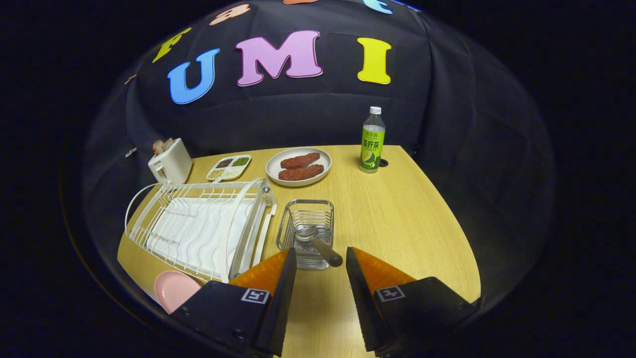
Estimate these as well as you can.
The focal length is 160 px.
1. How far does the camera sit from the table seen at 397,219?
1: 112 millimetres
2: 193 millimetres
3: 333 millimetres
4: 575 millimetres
3
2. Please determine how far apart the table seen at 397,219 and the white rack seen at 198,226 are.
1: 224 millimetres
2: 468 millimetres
2
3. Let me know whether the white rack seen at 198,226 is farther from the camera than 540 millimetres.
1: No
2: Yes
1
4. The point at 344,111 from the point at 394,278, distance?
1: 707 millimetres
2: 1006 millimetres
1
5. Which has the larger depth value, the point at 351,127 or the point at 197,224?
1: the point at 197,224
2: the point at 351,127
2
